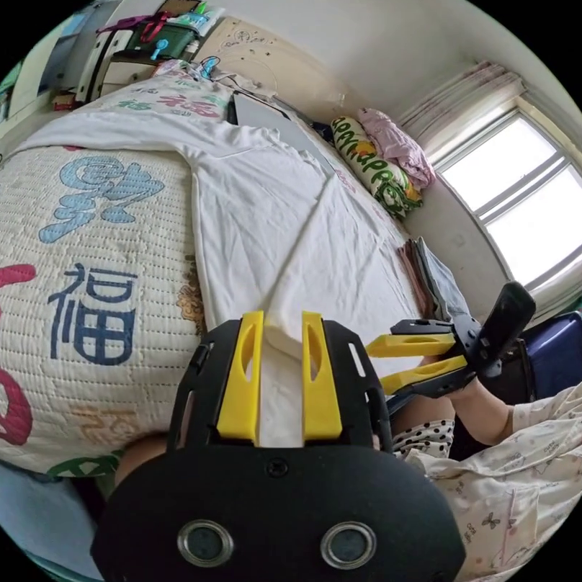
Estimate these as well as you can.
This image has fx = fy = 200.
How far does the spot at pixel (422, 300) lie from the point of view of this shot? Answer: It's 1063 millimeters away.
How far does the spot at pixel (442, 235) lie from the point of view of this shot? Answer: It's 2056 millimeters away.
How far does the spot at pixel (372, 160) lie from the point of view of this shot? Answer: It's 1891 millimeters away.
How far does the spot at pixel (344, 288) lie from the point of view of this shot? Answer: It's 512 millimeters away.
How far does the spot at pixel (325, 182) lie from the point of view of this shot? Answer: It's 854 millimeters away.
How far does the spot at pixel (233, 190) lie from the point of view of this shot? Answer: It's 440 millimeters away.
